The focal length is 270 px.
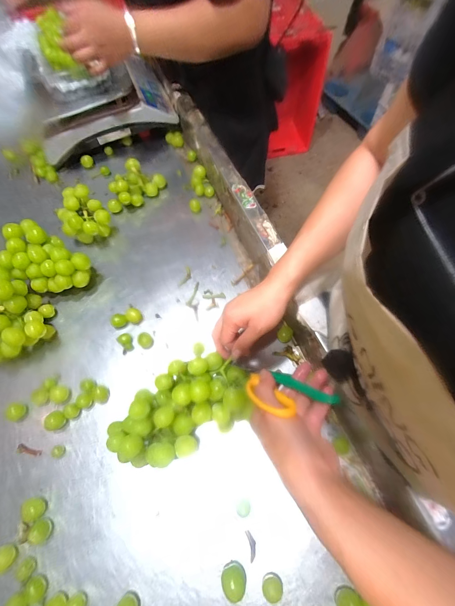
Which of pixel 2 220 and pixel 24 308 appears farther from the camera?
pixel 2 220

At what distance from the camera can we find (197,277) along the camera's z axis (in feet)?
1.682

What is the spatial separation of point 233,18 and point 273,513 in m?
0.771

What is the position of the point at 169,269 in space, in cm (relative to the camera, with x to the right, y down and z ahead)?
(-11.7, -6.8, 53.8)

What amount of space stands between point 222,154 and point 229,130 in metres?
0.239

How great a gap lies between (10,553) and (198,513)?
0.760 ft

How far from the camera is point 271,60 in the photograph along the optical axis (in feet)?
2.078

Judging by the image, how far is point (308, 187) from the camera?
1.726 meters

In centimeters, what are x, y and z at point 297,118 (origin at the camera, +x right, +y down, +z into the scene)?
(43.2, -114.6, 165.6)

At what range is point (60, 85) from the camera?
556 mm

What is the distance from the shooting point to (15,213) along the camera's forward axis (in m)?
0.582

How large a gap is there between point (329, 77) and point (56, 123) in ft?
6.948

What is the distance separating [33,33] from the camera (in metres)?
0.554

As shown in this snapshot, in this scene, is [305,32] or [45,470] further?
[305,32]

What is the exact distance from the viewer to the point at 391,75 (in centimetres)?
173.5

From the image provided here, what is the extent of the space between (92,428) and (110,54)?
66.5 cm

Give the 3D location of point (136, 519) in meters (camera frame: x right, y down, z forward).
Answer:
(-0.117, 0.280, 0.345)

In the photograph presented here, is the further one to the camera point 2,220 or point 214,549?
point 2,220

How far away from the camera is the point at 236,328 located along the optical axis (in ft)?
1.143

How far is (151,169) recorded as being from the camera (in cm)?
63.4

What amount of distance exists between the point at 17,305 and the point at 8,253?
84 millimetres

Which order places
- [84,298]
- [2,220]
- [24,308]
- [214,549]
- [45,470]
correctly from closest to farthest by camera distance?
1. [214,549]
2. [45,470]
3. [24,308]
4. [84,298]
5. [2,220]

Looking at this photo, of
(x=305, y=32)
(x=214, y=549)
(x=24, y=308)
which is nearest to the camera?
(x=214, y=549)
